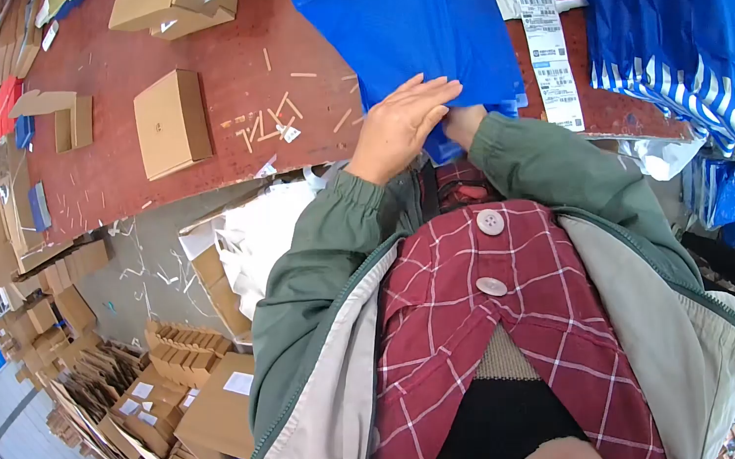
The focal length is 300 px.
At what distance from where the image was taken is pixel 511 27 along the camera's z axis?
387mm

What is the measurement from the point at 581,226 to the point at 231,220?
0.902 meters

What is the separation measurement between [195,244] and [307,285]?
0.666 meters

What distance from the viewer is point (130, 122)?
0.547 m

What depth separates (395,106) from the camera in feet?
0.957

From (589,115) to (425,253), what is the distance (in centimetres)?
44.9

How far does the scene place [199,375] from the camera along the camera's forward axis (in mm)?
1738

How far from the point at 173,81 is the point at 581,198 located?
675 mm

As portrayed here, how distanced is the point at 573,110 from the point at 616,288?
42.5 centimetres

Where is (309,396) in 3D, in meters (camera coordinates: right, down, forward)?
(-0.038, 0.109, 0.174)

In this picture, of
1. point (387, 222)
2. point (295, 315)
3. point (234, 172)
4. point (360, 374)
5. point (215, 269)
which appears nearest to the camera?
point (360, 374)

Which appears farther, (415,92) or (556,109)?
(556,109)

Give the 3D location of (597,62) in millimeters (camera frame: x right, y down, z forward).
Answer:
(383, -288, 336)

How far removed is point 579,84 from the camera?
1.311ft

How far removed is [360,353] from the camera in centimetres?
19.3

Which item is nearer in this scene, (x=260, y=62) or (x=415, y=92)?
(x=415, y=92)

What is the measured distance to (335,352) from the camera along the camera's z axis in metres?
0.188

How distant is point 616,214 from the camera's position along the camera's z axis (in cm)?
21.3

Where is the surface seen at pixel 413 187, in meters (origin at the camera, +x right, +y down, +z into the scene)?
(0.072, -0.066, 0.464)

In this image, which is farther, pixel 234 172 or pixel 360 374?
pixel 234 172

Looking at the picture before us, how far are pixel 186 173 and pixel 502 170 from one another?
0.610m

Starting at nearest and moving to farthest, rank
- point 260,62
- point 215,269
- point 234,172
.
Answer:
point 260,62, point 234,172, point 215,269

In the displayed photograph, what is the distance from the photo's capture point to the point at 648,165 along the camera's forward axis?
0.738m
